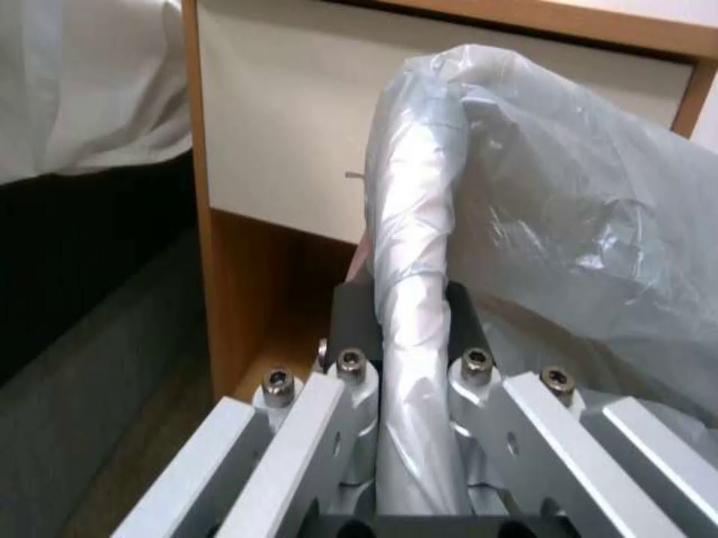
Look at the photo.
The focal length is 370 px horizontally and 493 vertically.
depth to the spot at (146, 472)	0.49 metres
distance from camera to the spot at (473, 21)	0.25 metres
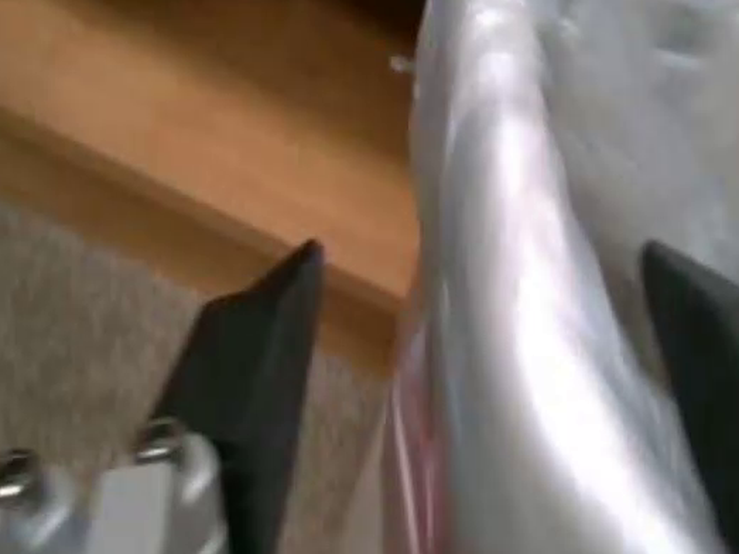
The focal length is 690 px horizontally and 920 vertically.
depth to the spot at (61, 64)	0.42 metres
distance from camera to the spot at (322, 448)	0.42 metres
